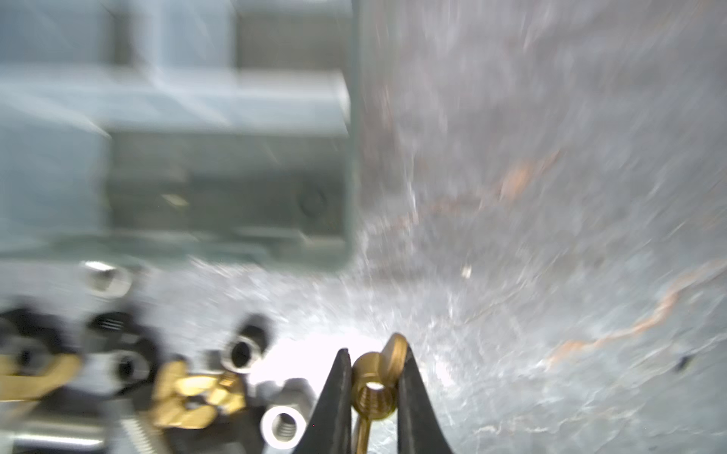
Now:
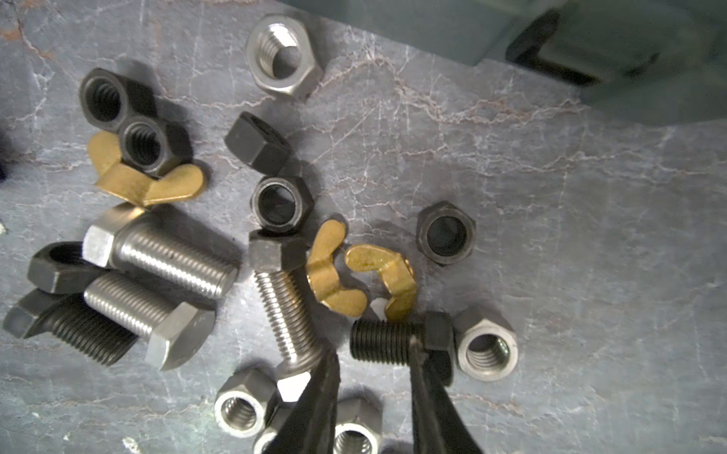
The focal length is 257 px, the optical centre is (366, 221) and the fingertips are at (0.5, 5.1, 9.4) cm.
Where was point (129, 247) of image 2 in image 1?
[27, 434]
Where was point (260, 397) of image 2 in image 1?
out of view
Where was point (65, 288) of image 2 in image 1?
out of view
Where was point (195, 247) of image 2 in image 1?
[79, 414]
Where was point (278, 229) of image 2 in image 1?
[133, 384]
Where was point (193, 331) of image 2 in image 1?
out of view
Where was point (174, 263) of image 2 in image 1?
[61, 434]
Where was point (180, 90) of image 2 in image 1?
[57, 306]
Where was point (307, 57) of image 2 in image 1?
[125, 275]
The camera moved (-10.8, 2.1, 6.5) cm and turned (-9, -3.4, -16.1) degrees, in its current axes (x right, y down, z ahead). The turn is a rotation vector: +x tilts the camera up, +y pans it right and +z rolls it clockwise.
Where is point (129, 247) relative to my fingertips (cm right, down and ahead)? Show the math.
Same point in image 1: (27, 434)
Lens distortion: small
Without the rotation = (27, 434) rotated by (9, 3.4, 16.1) degrees = (56, 280)
Parallax in x = 56 − 129 = -73 px
Pixels from centre = 56 − 366 = -310 px
Depth = (focal length × move right − pixels from centre × move ahead) / parallax = (257 × (-10.8) − (-310) × 6.5) / (-73) = (-2775.6 − (-2015)) / (-73) = -760.6 / (-73) = 10.4 cm
Right of the camera = (x − centre x) × depth / focal length = (129 − 366) × 10.4 / 257 = -9.6 cm
Down from the camera = (y − centre y) × depth / focal length = (247 − 221) × 10.4 / 257 = 1.1 cm
From the fingertips = (right, down, depth) − fingertips = (-9.6, 1.1, 10.4) − (0.5, 5.1, 9.4) = (-10.1, -4.0, 1.0) cm
Is that point where the fingertips would close? no
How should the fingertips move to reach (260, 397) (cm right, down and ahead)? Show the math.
Same point in image 1: out of view, so can't triangulate
Depth by eye ≈ 11.7 cm
Right of the camera ≈ -4.9 cm
Down from the camera ≈ 7.5 cm
From the fingertips = (right, down, depth) − fingertips = (-4.9, 7.5, 11.7) − (0.5, 5.1, 9.4) = (-5.4, 2.4, 2.3) cm
Is that point where the fingertips would close? no
